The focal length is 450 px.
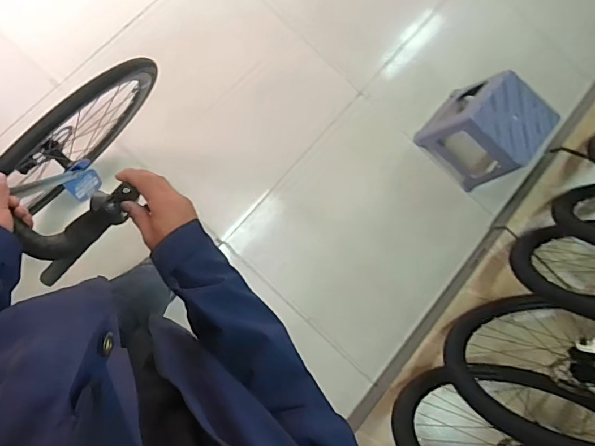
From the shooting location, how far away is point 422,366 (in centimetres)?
151.8

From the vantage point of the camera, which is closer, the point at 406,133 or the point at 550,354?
the point at 550,354

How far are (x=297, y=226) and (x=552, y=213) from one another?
81.9cm

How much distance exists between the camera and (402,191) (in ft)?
5.670

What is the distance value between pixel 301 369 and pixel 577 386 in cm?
109.8

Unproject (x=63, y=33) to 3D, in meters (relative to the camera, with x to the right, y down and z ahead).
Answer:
(-0.799, -0.650, 1.389)

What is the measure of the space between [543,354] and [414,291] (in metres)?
0.406

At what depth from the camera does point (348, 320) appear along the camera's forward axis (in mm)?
1646

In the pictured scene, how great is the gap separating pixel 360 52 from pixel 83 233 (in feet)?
4.510

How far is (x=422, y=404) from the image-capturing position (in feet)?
4.626

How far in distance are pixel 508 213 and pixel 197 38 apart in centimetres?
126.1

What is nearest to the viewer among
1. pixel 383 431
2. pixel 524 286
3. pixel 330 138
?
pixel 383 431

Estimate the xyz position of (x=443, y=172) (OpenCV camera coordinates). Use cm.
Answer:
(49.7, -18.5, 171.6)

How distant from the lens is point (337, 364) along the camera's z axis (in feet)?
4.825

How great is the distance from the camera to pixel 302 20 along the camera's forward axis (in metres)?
1.685

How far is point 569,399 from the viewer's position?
4.426 feet

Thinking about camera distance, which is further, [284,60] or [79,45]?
[284,60]

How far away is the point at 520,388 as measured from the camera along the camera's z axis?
1.414m

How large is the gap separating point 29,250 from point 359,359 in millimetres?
1255

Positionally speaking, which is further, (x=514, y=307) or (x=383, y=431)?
(x=514, y=307)

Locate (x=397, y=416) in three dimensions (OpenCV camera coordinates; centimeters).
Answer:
(25.3, 51.8, 132.6)

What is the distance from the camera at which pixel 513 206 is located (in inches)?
68.26

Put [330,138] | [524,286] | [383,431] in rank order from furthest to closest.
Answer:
[330,138], [524,286], [383,431]
